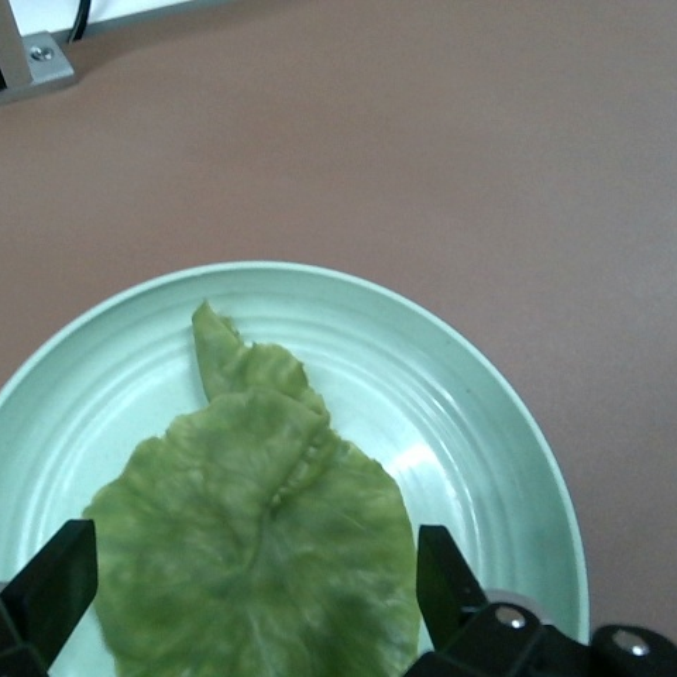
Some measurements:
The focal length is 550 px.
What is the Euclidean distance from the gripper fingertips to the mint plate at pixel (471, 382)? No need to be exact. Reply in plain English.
Straight-line range from the fingertips to the mint plate at pixel (471, 382): 101 millimetres.
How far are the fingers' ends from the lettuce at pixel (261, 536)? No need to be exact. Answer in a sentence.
The lettuce at pixel (261, 536) lies roughly 13 millimetres from the fingertips.
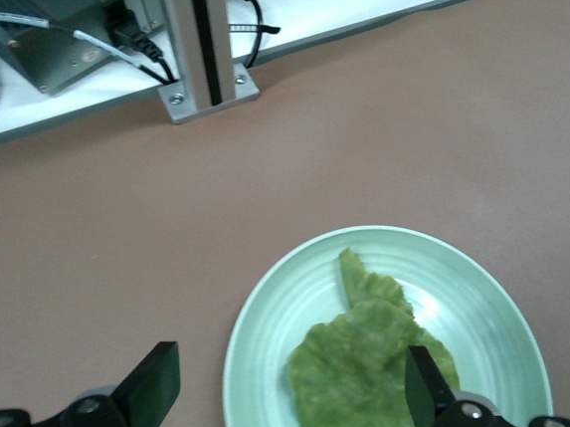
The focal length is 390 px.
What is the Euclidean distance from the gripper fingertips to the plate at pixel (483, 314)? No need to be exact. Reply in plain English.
Straight-line range from the fingertips to the plate at pixel (483, 314): 161 millimetres.
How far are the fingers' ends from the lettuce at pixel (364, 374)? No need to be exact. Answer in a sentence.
The lettuce at pixel (364, 374) lies roughly 92 millimetres from the fingertips.
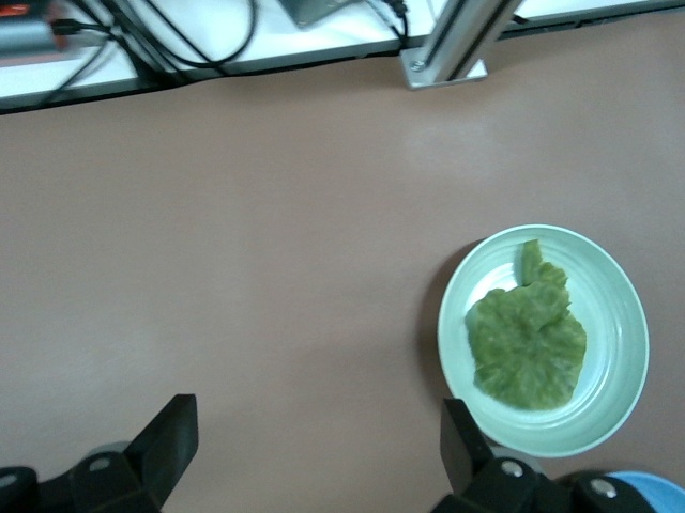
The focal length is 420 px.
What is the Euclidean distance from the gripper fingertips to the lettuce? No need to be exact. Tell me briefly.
Straight-line range from the fingertips to the lettuce: 264 millimetres.
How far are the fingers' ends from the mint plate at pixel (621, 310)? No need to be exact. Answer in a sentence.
The mint plate lies roughly 342 millimetres from the fingertips.
